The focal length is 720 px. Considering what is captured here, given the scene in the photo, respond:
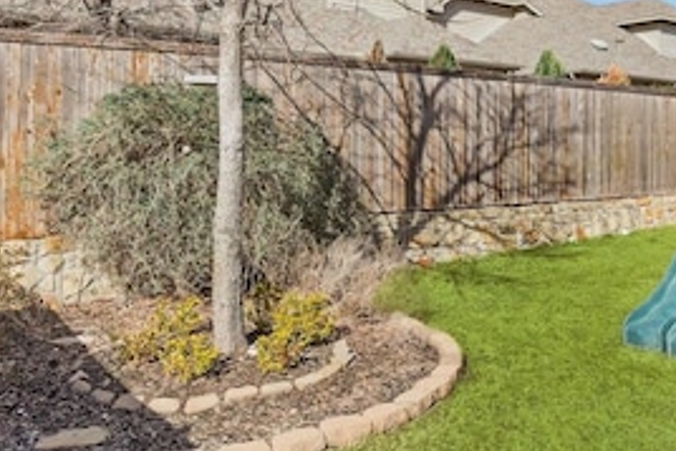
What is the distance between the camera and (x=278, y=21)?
6.31 m

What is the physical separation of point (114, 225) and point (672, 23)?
80.4 ft

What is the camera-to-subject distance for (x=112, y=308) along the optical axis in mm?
6729

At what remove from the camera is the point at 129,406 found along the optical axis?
178 inches

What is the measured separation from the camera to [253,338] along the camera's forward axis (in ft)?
17.9

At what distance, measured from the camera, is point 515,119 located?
9409 mm

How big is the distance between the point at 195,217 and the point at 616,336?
3528mm

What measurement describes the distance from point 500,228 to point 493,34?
1340 cm

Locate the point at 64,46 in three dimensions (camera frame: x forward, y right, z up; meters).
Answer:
(6.90, -2.28, 1.60)

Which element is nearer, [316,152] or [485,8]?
[316,152]

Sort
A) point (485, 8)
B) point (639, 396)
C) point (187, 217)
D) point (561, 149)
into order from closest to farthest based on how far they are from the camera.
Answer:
point (639, 396) < point (187, 217) < point (561, 149) < point (485, 8)

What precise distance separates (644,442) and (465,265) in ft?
16.2

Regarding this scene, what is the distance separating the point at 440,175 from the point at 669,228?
4.62 meters

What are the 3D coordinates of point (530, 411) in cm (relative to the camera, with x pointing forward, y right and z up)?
(417, 114, -109)

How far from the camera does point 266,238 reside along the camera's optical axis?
619 cm

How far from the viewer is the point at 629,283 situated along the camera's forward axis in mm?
7205

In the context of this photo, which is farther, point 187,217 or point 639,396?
point 187,217

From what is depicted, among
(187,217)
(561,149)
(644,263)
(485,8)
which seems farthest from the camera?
(485,8)

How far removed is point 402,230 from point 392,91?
65.4 inches

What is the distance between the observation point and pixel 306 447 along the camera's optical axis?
388 cm

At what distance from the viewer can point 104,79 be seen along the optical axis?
7.08 meters

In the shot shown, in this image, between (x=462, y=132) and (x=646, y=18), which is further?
(x=646, y=18)

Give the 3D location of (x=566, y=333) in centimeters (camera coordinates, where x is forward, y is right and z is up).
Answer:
(560, 183, -87)
